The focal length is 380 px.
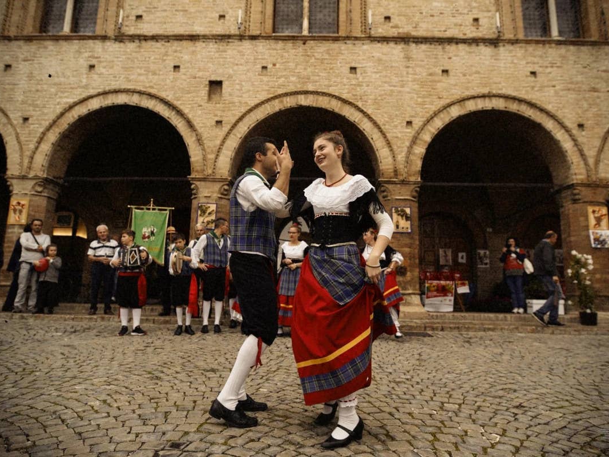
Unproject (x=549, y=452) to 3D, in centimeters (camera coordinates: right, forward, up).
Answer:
(157, 239, -144)

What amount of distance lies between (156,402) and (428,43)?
12169 mm

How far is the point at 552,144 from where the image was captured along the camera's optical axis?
1126 cm

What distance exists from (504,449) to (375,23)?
1255 cm

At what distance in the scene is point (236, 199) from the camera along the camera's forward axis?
2.97 meters

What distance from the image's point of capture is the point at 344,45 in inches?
459

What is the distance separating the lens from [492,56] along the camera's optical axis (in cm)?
1147

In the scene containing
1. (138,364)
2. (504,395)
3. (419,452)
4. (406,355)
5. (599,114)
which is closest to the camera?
(419,452)

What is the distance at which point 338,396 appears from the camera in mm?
2366

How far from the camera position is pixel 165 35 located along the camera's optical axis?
11.8 metres

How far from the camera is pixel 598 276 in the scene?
1046 cm

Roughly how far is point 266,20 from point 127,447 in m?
12.8

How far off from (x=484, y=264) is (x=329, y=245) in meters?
15.1

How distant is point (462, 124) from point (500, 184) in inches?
99.0

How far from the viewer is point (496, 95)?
440 inches

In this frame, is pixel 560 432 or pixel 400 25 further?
pixel 400 25

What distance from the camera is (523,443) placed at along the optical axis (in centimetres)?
252

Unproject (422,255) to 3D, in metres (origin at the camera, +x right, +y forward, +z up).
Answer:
(5.04, 16.08, -1.13)

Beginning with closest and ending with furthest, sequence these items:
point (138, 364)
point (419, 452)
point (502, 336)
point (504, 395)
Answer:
point (419, 452)
point (504, 395)
point (138, 364)
point (502, 336)

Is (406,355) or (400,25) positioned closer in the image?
(406,355)

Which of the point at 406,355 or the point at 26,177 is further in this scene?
the point at 26,177

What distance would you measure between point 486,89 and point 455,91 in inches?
36.4

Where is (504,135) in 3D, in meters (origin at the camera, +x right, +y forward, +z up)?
(7.65, 14.26, 3.54)
